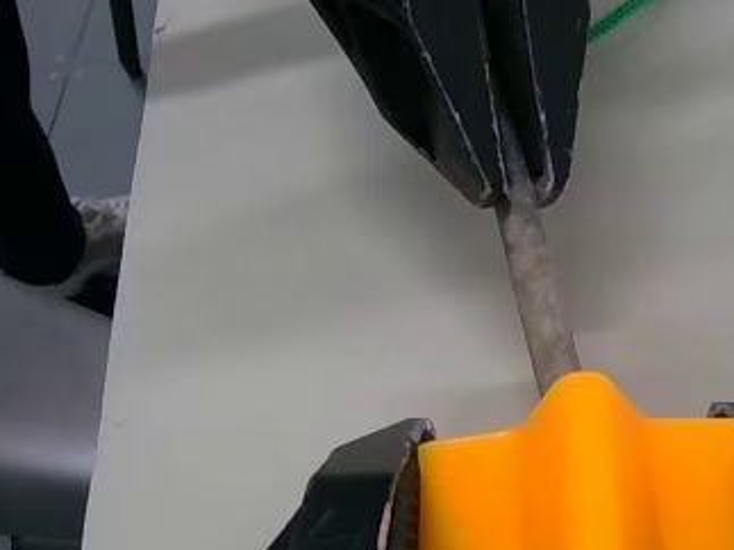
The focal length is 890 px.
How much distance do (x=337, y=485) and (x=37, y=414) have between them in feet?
0.90

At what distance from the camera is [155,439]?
4.51 inches

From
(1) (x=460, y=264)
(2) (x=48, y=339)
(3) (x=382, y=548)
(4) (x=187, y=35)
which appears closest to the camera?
(3) (x=382, y=548)

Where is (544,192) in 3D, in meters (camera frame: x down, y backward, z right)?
(-0.009, -0.098, 0.020)

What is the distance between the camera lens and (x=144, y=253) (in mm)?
136

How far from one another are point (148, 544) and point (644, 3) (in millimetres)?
114

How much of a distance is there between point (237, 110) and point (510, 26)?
0.212 ft

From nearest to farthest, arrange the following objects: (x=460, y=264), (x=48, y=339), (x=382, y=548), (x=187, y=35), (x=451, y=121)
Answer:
(x=382, y=548) → (x=451, y=121) → (x=460, y=264) → (x=187, y=35) → (x=48, y=339)

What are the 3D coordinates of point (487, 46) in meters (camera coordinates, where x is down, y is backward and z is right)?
(-0.025, -0.098, 0.013)

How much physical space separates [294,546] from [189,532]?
1.60 inches

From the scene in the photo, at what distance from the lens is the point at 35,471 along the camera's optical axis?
32.3 cm

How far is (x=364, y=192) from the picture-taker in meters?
0.14

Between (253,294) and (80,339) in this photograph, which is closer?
(253,294)

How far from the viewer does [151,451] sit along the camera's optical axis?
114 millimetres

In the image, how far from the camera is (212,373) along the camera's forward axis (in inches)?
4.70

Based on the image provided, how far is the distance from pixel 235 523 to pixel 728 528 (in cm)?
5.7

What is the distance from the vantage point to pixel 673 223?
11.9cm

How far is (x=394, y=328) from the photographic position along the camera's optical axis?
11.8 centimetres

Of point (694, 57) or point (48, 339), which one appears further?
point (48, 339)

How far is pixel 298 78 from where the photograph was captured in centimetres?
15.5

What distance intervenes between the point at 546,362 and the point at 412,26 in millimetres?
38

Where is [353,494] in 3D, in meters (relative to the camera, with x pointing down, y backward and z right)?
(0.018, -0.073, -0.001)
